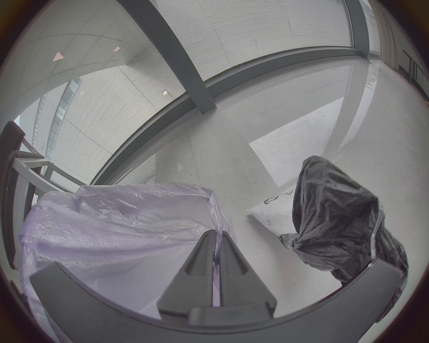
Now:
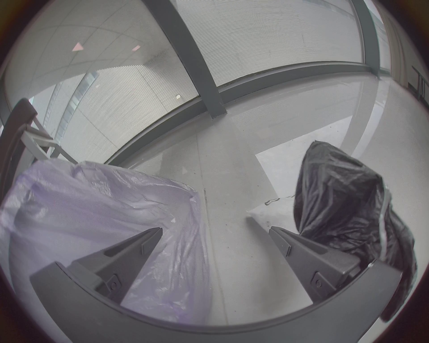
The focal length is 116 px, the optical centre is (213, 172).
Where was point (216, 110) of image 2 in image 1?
[206, 106]
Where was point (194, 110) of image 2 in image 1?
[182, 108]
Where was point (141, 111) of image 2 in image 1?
[129, 115]
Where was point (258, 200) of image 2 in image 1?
[257, 198]
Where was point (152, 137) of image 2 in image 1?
[143, 140]
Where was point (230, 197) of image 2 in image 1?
[229, 196]
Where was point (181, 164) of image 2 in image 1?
[176, 166]
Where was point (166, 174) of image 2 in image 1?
[163, 178]
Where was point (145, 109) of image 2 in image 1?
[132, 113]
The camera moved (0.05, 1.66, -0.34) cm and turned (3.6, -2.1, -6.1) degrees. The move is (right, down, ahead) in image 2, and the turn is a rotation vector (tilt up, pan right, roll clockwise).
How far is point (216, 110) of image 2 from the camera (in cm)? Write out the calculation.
Same point in image 1: (206, 106)
Lens distortion: too large to triangulate
Depth: about 40.4 cm
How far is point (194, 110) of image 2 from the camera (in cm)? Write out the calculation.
Same point in image 1: (182, 108)
Lens distortion: too large to triangulate
Depth: about 46.9 cm
